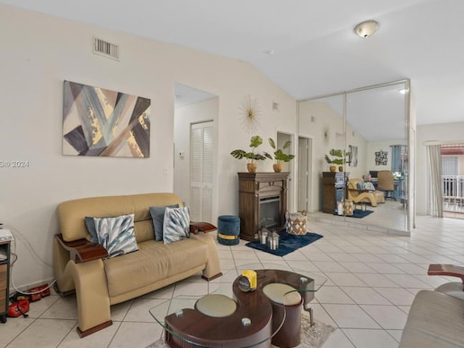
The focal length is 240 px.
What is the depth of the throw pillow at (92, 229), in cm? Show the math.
Opposite edges: (89, 216), (93, 242)
Physical size ≈ 24.9 cm
Size in the image = √((93 - 89)² + (242 - 216)²) = 26 px
Distance = focal length × physical size / size in the image = 240 × 24.9 / 26 = 229.8 cm
